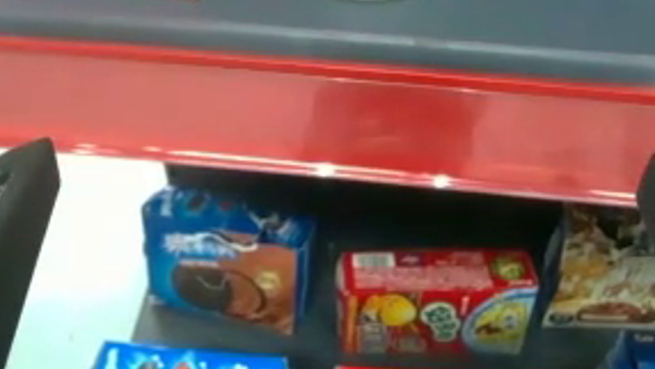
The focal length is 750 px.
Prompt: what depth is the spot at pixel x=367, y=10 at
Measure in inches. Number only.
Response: 10.5

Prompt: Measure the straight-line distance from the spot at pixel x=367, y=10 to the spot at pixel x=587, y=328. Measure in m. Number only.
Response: 0.464

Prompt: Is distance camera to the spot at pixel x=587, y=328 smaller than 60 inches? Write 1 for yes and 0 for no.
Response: 1

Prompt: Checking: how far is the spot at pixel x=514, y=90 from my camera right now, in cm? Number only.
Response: 25.1

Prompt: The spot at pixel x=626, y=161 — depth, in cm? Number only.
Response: 25.8

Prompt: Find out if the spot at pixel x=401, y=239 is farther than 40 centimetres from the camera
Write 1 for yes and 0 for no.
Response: 1

